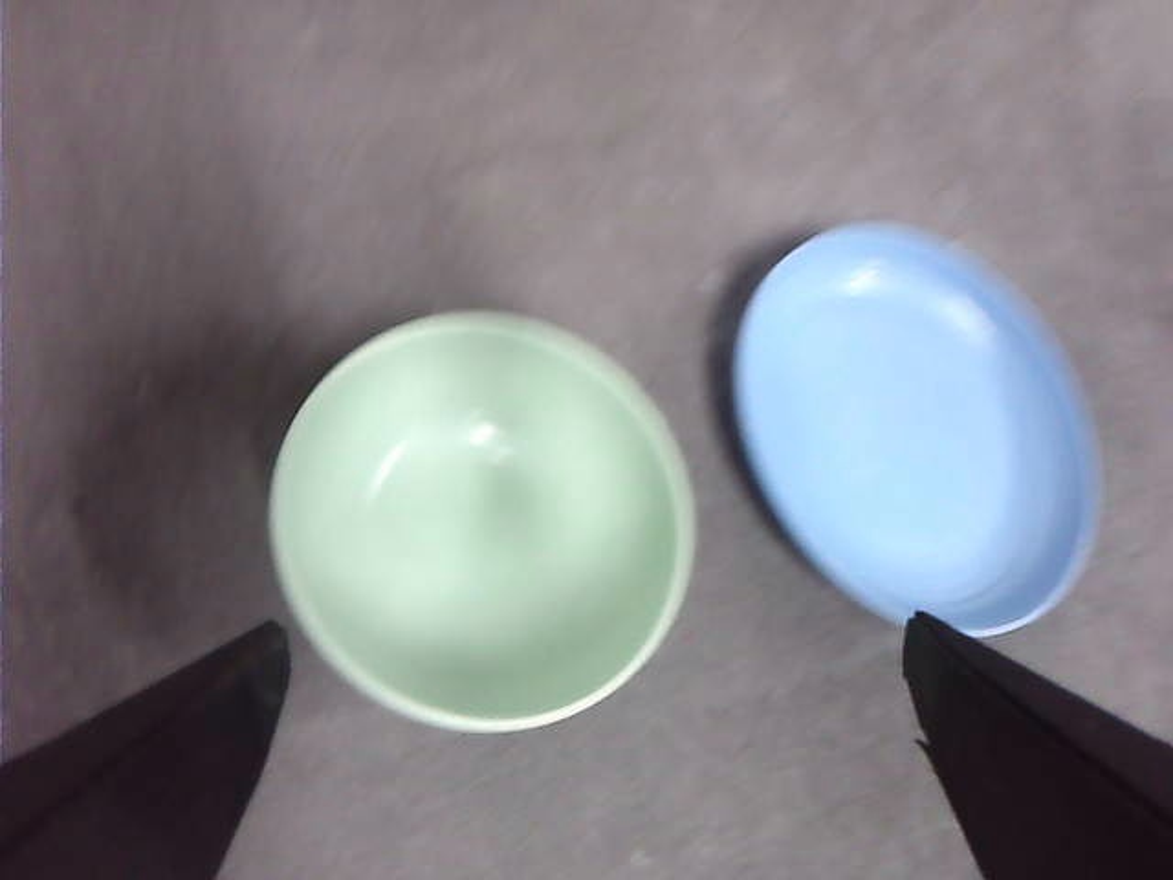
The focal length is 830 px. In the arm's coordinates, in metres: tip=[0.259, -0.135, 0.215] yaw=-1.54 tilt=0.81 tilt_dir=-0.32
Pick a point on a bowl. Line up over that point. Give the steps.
Bowl: at (481, 519)
Where the gripper would land: (442, 716)
Error right in the picture ~ 0.019 m
Error up in the picture ~ 0.077 m
Picture right, in the arm's axes = (cos(yaw), sin(yaw)) = (cos(-1.54), sin(-1.54)) = (0.031, -1.000)
Picture up, in the arm's axes = (-sin(yaw), cos(yaw)) = (1.000, 0.031)
Move = error right * picture right + error up * picture up = 0.019 * (0.031, -1.000) + 0.077 * (1.000, 0.031) = (0.078, -0.017) m
Target = tip + move = (0.259, -0.135) + (0.078, -0.017) = (0.337, -0.152) m
Length of the move = sqrt(0.078**2 + (-0.017)**2) = 0.080 m
Lined up to begin with (within 0.02 m)? 0.080 >= 0.02, so no
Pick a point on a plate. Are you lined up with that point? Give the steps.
Plate: at (917, 428)
Where the gripper would land: (442, 716)
Error right in the picture ~ 0.231 m
Error up in the picture ~ 0.141 m
Picture right, in the arm's axes = (cos(yaw), sin(yaw)) = (cos(-1.54), sin(-1.54)) = (0.031, -1.000)
Picture up, in the arm's axes = (-sin(yaw), cos(yaw)) = (1.000, 0.031)
Move = error right * picture right + error up * picture up = 0.231 * (0.031, -1.000) + 0.141 * (1.000, 0.031) = (0.148, -0.227) m
Target = tip + move = (0.259, -0.135) + (0.148, -0.227) = (0.407, -0.362) m
Length of the move = sqrt(0.148**2 + (-0.227)**2) = 0.271 m
Lined up (within 0.02 m)? 0.271 >= 0.02, so no
